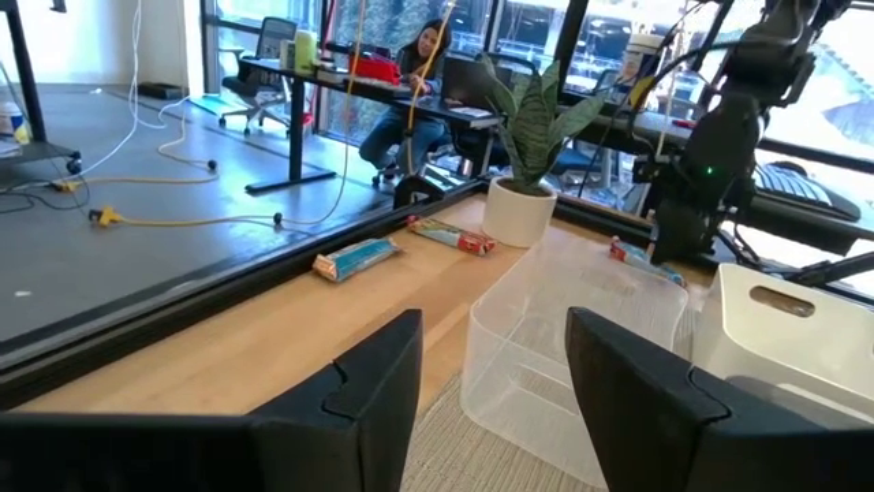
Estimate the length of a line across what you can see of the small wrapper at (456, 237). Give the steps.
Real size ≈ 11.9 cm
Opposite edges: (408, 222), (491, 249)
Apparent size = √((491 − 408)² + (249 − 222)²) = 87 px
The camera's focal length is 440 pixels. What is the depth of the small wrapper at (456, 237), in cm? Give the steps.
Distance = focal length × real size ÷ apparent size = 440 × 11.9 ÷ 87 = 60.2 cm
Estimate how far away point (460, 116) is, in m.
2.004
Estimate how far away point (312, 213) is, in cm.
278.5
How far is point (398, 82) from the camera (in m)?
2.397
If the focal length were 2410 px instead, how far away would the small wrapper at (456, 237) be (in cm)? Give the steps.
Distance = focal length × real size ÷ apparent size = 2410 × 11.9 ÷ 87 = 329.6 cm
